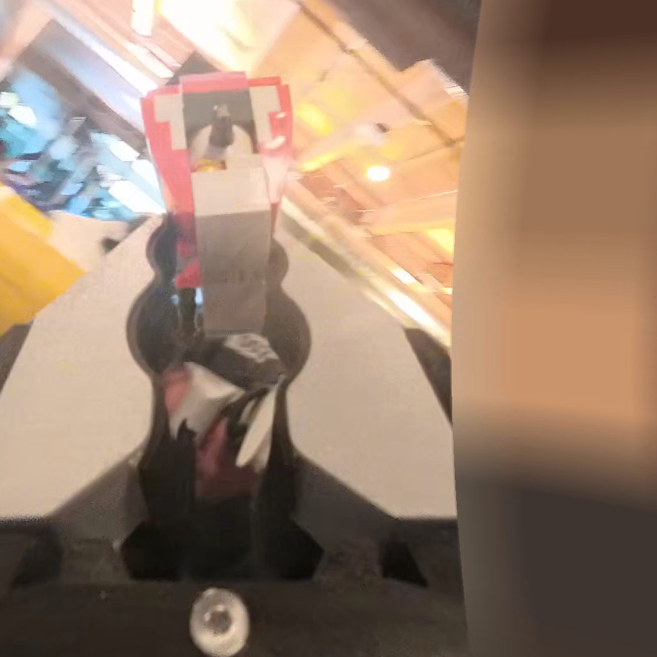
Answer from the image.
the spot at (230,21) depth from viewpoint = 457.3 cm
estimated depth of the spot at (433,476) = 7.5 cm
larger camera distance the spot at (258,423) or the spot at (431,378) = The spot at (258,423)
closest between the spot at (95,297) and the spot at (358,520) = The spot at (358,520)
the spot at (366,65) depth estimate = 417.1 cm
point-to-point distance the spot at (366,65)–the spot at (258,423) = 452.4 cm
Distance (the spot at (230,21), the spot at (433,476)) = 548.7 cm
